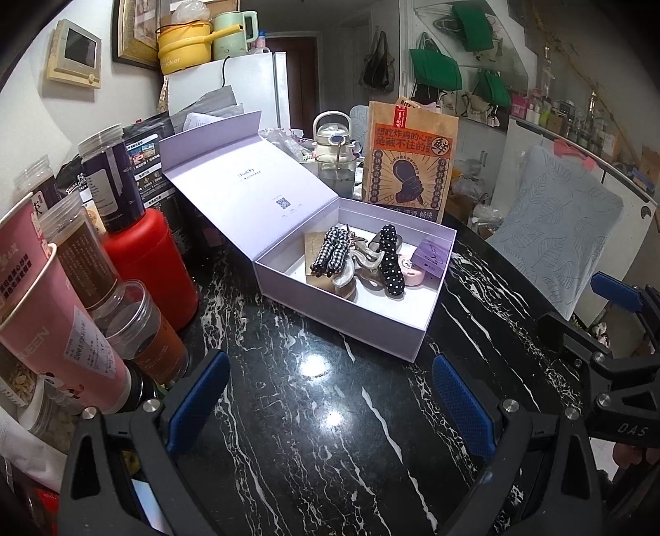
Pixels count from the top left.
- If crop_x is updated from the red bottle seen at 153,263's center x to the black-and-white checked hair clip's center x, does the crop move toward the right or left? Answer in JSON.
- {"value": "right"}
- If the black-and-white checked hair clip is dragged toward the red bottle seen at 153,263, which side of the black-and-white checked hair clip leads, left or right? Answer in JSON.
- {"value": "left"}
